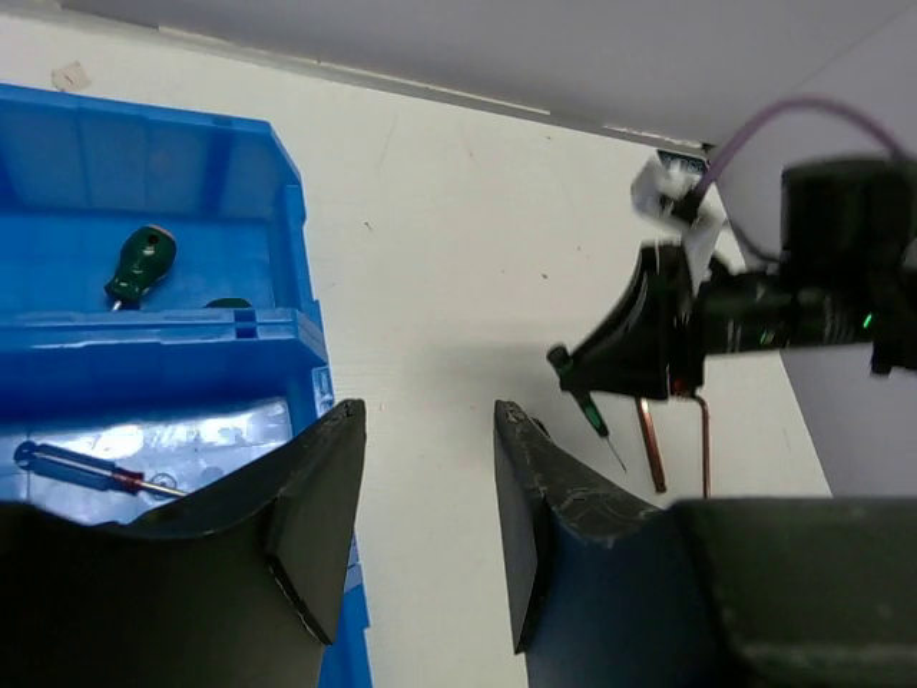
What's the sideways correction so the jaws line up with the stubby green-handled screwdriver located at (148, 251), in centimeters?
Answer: left by 21.2 cm
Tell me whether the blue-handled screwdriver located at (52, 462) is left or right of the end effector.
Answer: left
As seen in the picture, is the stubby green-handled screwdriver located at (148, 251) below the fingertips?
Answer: no
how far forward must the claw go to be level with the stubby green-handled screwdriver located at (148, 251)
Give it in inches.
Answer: 8.9 in
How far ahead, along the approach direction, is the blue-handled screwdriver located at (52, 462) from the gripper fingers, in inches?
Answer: 3.5 in
